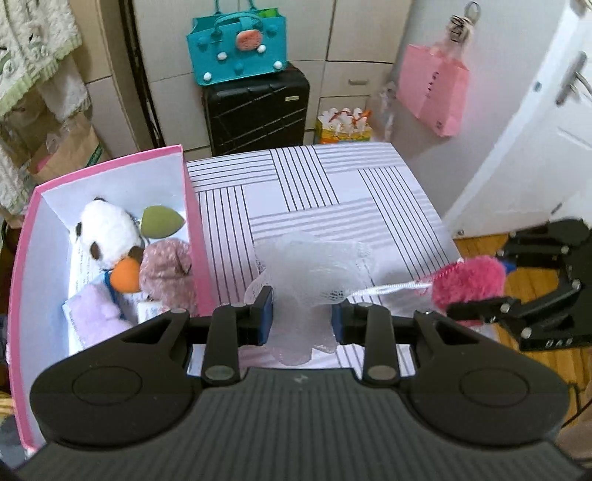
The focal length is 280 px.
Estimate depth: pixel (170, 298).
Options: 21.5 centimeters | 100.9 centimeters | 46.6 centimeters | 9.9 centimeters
21.5 centimeters
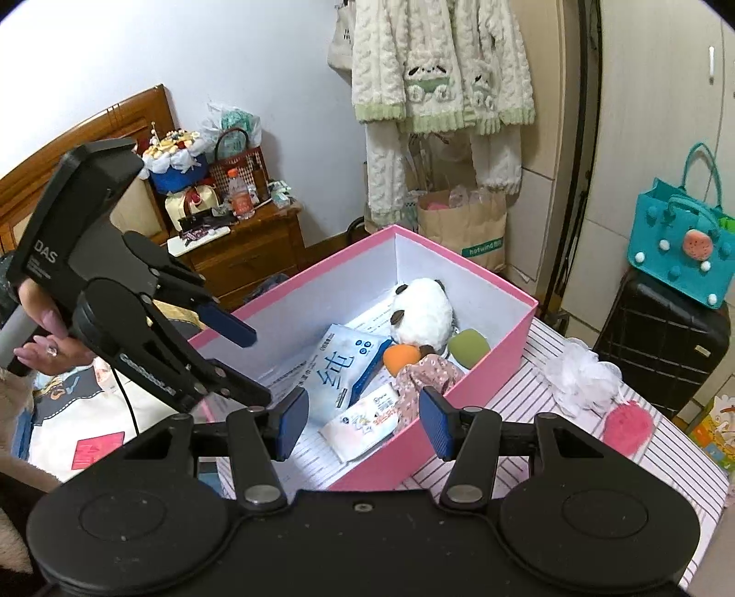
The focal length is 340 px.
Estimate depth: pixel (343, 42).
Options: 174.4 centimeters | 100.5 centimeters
100.5 centimeters
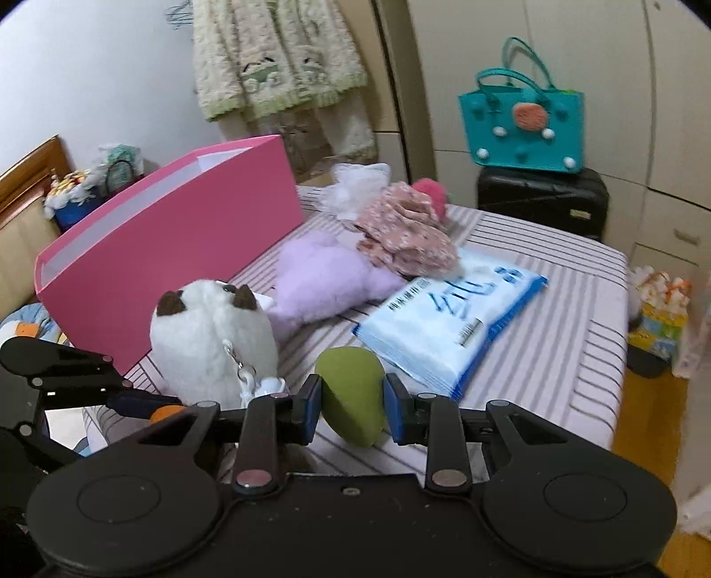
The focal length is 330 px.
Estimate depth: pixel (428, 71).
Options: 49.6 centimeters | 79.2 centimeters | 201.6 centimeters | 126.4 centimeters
79.2 centimeters
